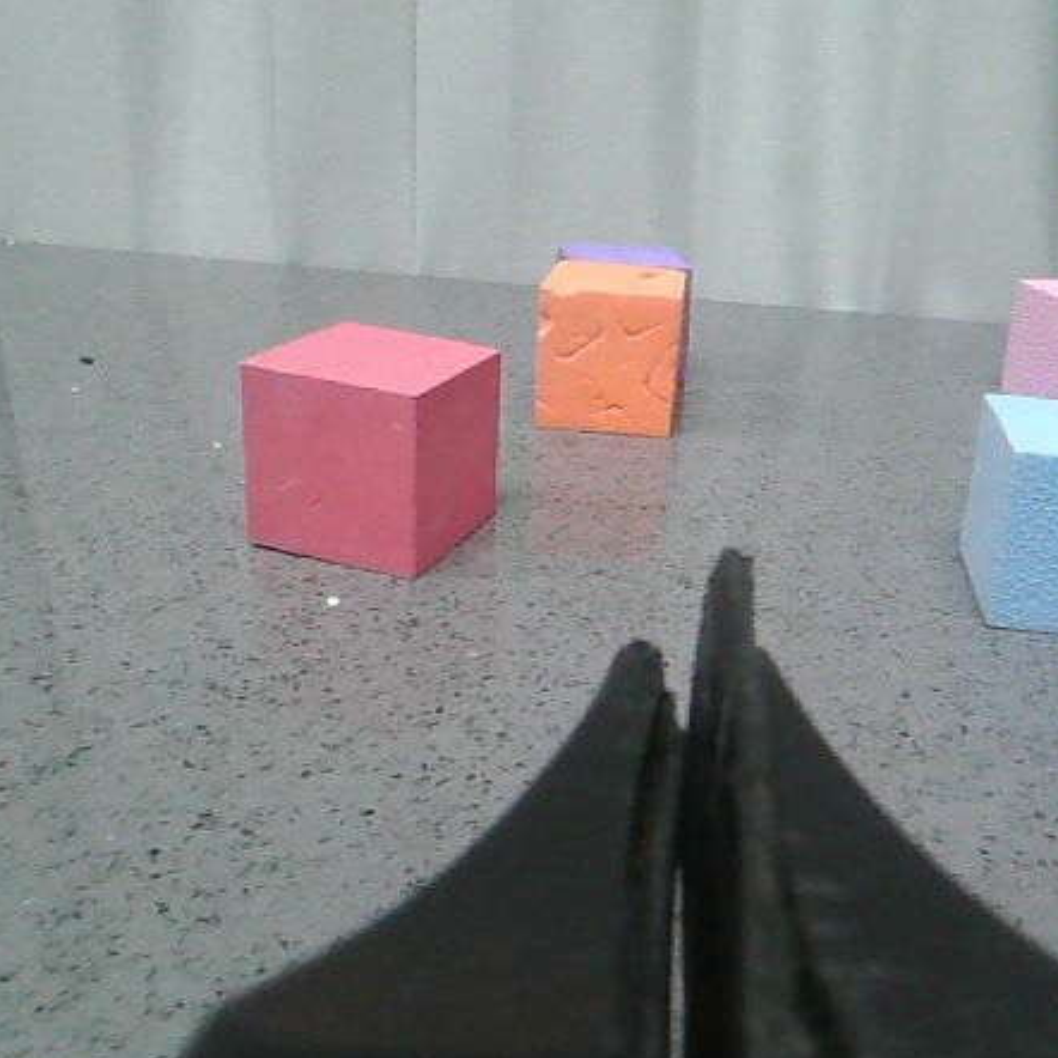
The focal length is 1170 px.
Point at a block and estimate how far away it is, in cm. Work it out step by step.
Pixel: (372, 420)
Edge pixels: (247, 450), (496, 450)
Size in pixels = 496 − 247 = 249 px
Physical size ≈ 7.9 cm
Depth = focal length × physical size / size in pixels = 1170 × 7.9 / 249 = 37.1 cm
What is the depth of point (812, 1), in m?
0.72
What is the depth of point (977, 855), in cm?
26.2
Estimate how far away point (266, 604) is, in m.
0.35
